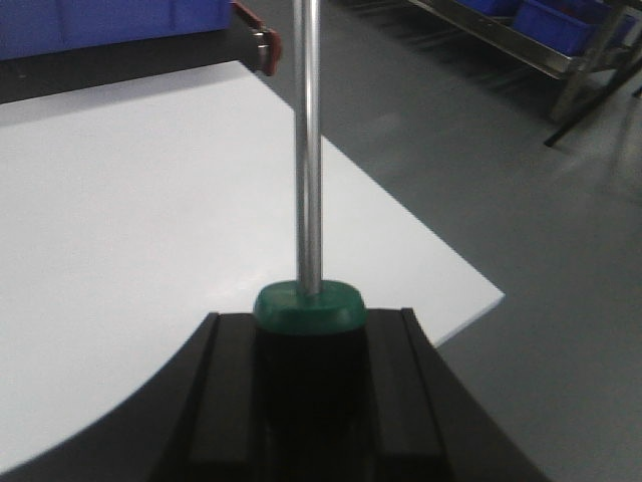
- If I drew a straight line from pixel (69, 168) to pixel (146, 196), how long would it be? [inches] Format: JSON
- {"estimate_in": 4.7}
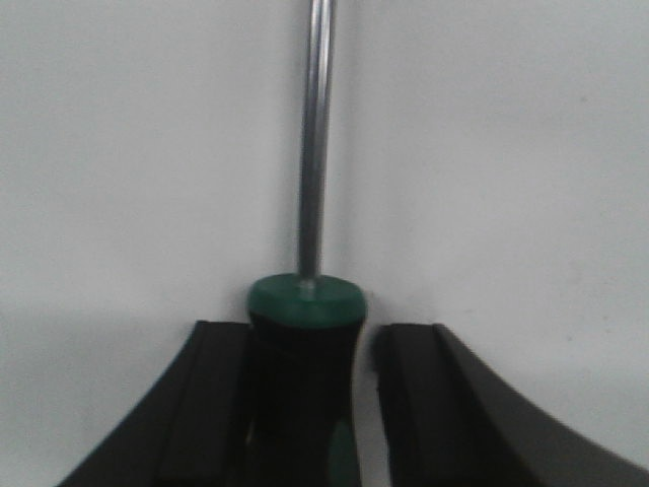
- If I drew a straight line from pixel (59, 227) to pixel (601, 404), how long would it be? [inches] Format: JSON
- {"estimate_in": 5.4}
